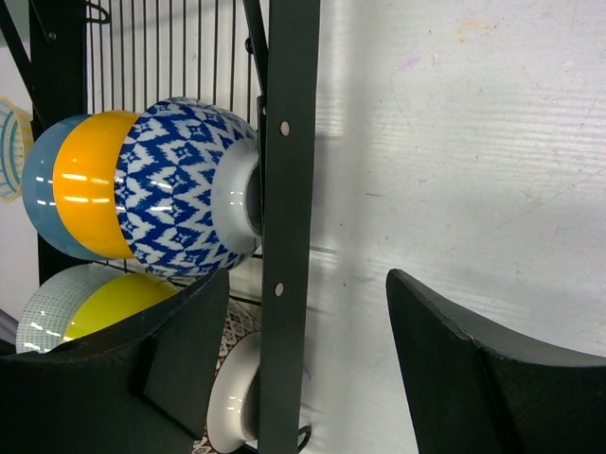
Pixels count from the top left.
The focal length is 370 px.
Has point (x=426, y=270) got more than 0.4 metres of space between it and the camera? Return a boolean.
False

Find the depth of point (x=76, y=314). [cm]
24.5 centimetres

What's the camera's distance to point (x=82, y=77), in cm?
37.1 centimetres

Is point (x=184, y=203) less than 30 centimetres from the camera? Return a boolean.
True

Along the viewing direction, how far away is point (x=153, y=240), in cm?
15.3 centimetres

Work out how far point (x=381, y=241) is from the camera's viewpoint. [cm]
24.0 centimetres

